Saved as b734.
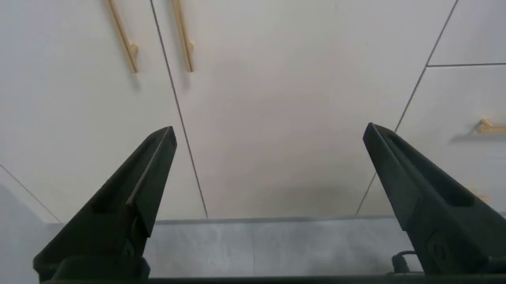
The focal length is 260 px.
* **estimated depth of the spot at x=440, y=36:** 35.5 centimetres
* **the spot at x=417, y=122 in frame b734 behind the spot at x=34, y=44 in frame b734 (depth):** 12.7 centimetres
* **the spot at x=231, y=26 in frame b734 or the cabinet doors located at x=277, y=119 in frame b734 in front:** the spot at x=231, y=26 in frame b734
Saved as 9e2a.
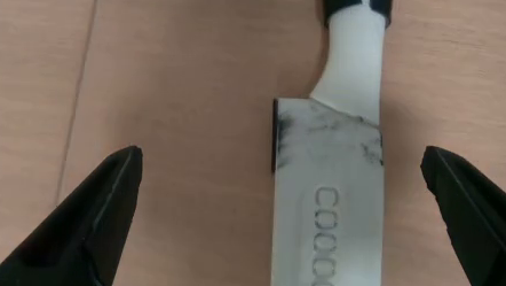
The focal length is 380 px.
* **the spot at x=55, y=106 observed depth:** 16.8 centimetres
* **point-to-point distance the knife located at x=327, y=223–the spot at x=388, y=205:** 3.2 centimetres
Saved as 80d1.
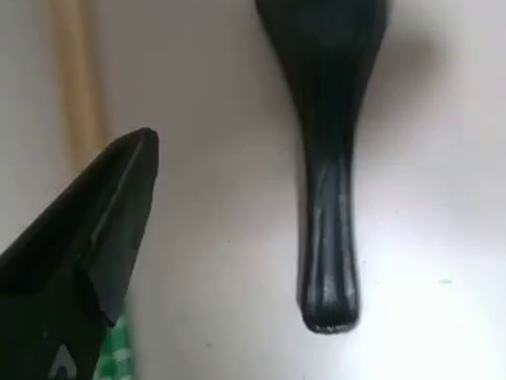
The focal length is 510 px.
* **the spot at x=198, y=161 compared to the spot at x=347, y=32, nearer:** the spot at x=347, y=32
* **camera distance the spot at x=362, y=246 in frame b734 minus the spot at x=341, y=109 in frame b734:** 30.6 centimetres
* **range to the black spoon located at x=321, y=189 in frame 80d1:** 19.0 centimetres
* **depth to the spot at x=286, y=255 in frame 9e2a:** 14.6 centimetres
